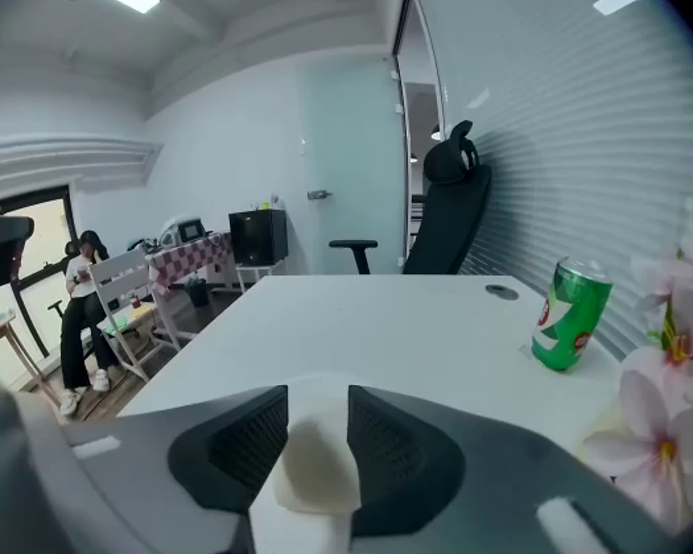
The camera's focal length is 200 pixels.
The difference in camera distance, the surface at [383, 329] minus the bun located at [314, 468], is 15.8 centimeters.
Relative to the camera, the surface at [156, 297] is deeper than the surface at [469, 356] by 78.2 centimeters.
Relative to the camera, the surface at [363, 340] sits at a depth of 23.7 centimeters.
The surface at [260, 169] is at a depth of 176.8 centimeters.
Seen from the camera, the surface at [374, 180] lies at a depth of 175.2 centimeters.
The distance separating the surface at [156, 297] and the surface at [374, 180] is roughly 199.3 centimeters.
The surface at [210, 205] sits 191.9 centimeters from the camera.
